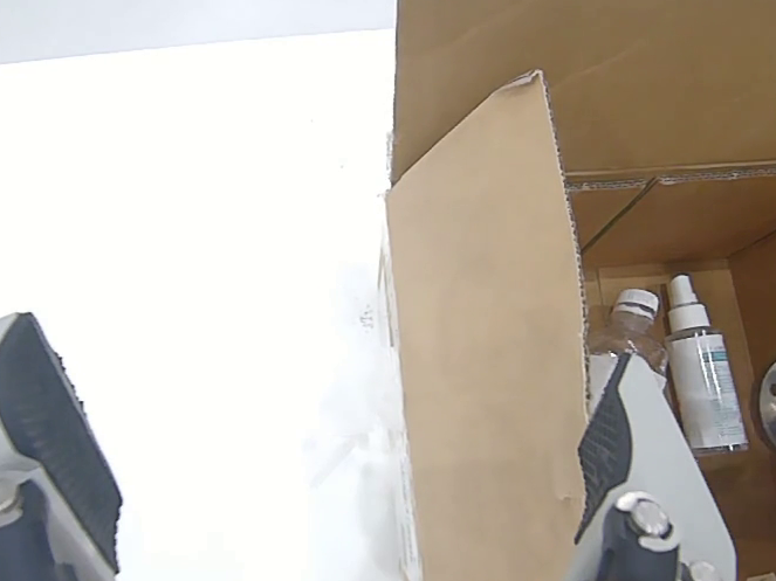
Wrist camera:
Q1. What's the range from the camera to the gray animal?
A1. I can't spot any gray animal.

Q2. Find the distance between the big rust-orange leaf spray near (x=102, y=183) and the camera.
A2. This image doesn't seem to have a big rust-orange leaf spray in it.

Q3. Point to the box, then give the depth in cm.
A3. (x=483, y=317), 23.2 centimetres

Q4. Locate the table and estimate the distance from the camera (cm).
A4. (x=137, y=199), 48.9 centimetres

